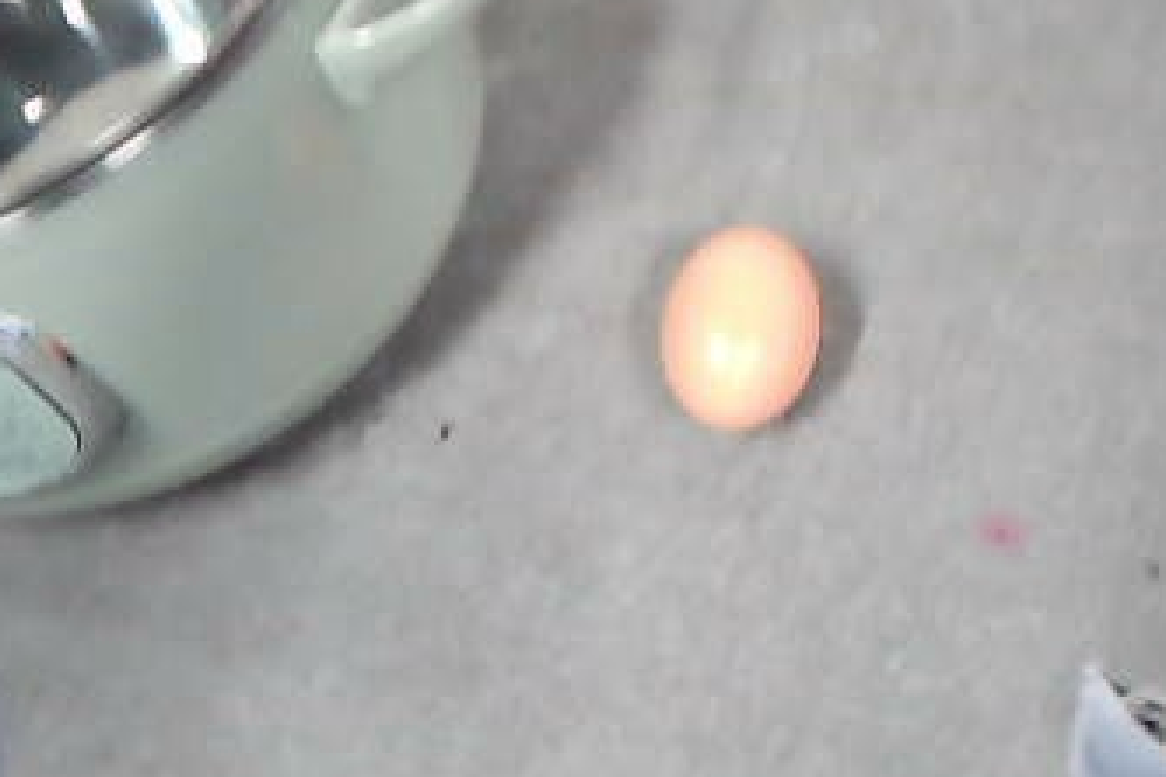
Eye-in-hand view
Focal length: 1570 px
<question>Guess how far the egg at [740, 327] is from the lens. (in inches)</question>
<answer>16 inches.</answer>
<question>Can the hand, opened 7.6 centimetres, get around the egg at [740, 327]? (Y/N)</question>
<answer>Y.</answer>
